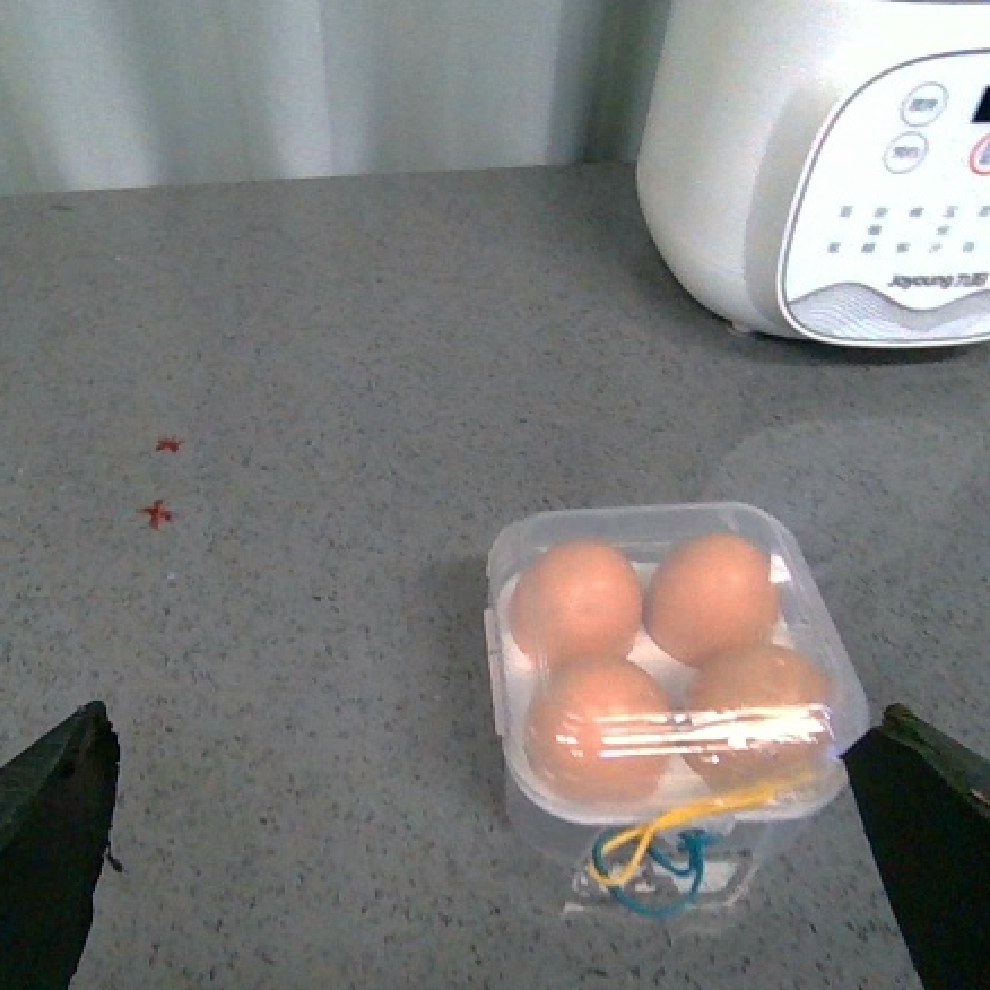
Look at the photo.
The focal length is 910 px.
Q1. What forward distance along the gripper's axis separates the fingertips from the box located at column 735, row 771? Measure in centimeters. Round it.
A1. approximately 11 cm

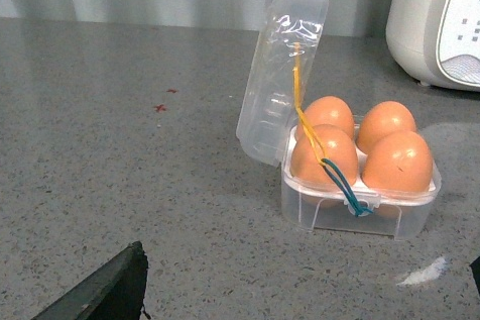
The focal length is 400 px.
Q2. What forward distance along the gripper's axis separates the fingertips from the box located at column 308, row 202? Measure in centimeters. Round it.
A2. approximately 13 cm

